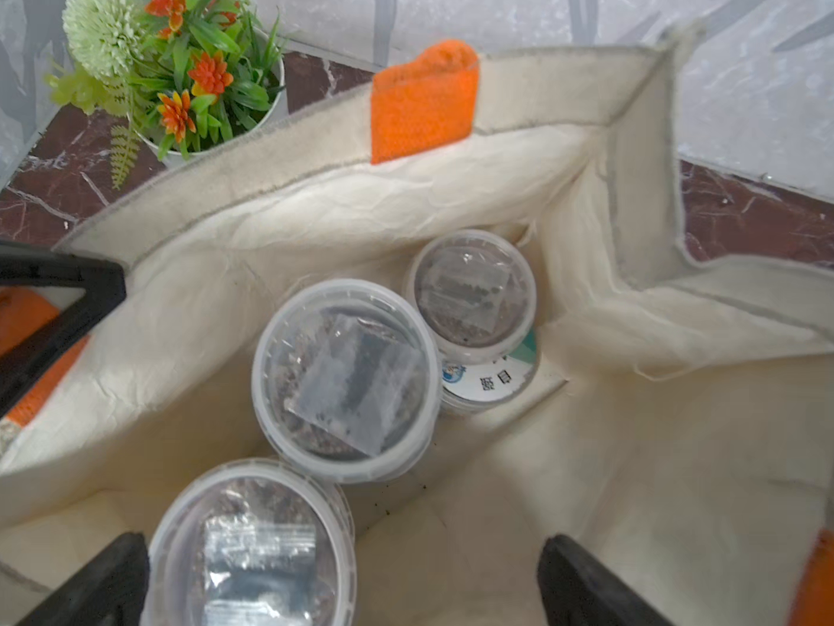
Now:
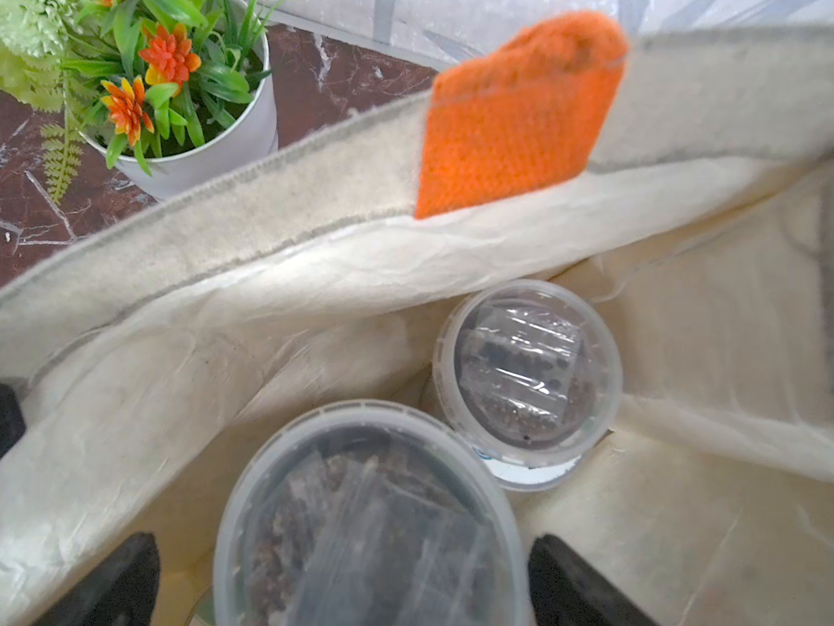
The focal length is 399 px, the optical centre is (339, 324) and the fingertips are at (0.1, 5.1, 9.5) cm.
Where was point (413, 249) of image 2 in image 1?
[374, 189]
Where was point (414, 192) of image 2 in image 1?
[369, 146]
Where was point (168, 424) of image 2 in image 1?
[208, 323]
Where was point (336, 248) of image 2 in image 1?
[324, 187]
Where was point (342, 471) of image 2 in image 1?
[333, 321]
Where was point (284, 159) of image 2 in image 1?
[290, 121]
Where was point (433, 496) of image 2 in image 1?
[389, 335]
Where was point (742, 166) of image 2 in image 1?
[574, 130]
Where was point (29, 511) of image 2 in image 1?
[121, 357]
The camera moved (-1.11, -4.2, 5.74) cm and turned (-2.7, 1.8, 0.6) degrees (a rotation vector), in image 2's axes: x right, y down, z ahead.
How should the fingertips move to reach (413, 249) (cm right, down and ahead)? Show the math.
In image 1: (374, 189)
Lens distortion: small, but non-square pixels can throw off triangulation
Depth by eye ≈ 10.9 cm
Right of the camera ≈ 2.0 cm
Down from the camera ≈ -1.9 cm
From the fingertips = (right, down, depth) - fingertips = (2.0, -1.9, 10.9) - (0.1, 5.1, 9.5) = (1.9, -7.0, 1.4) cm
Is that point where the fingertips would close? no
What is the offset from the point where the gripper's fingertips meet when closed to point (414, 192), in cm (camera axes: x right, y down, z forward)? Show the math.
In image 1: (369, 146)
Lens distortion: small, but non-square pixels can throw off triangulation
Depth by eye ≈ 9.1 cm
Right of the camera ≈ 1.7 cm
Down from the camera ≈ -2.8 cm
From the fingertips = (right, down, depth) - fingertips = (1.7, -2.8, 9.1) - (0.1, 5.1, 9.5) = (1.6, -7.9, -0.4) cm
Is that point where the fingertips would close? no
